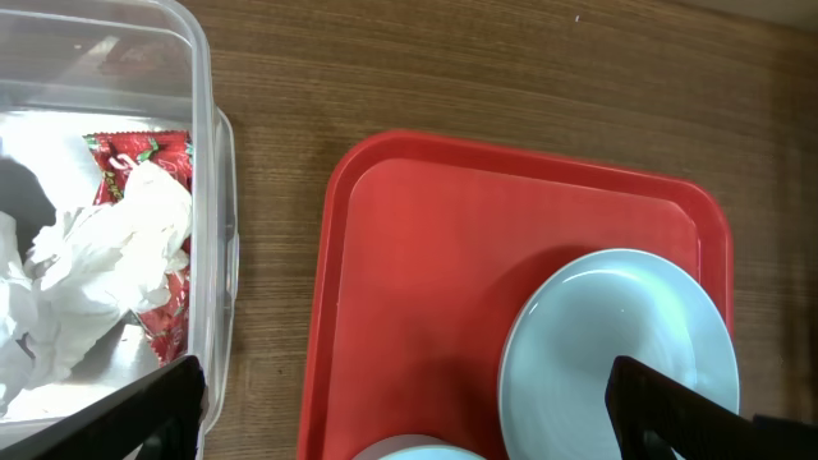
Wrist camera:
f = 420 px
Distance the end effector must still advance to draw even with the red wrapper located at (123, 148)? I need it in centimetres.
approximately 13.9 cm
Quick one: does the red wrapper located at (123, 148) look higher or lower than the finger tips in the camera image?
higher
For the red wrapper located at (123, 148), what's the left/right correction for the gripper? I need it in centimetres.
14.8 cm to the left
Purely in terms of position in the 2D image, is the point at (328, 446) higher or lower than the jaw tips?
lower
